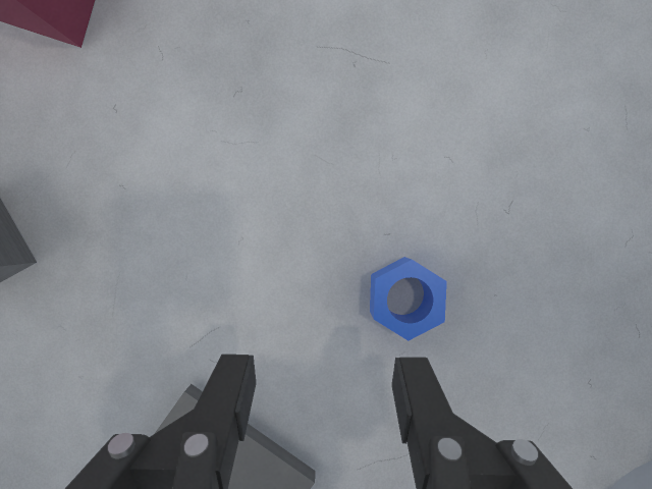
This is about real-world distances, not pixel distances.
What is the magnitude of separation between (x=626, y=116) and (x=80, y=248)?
0.720ft

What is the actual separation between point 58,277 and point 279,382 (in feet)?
0.320

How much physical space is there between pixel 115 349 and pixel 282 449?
7.8 cm

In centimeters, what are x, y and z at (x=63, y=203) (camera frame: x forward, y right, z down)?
(14.6, -10.4, -1.6)

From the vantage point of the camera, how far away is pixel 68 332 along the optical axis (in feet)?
0.487

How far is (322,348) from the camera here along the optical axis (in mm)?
148

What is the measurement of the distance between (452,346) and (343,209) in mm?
70

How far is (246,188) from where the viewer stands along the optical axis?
14.6cm

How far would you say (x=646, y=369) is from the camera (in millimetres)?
148

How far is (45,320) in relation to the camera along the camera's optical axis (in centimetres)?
14.8

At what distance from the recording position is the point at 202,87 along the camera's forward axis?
144mm

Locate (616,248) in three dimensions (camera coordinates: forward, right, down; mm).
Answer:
(146, 114, 1)

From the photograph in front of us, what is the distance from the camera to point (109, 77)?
5.68 inches

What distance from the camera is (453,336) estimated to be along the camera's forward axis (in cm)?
14.8
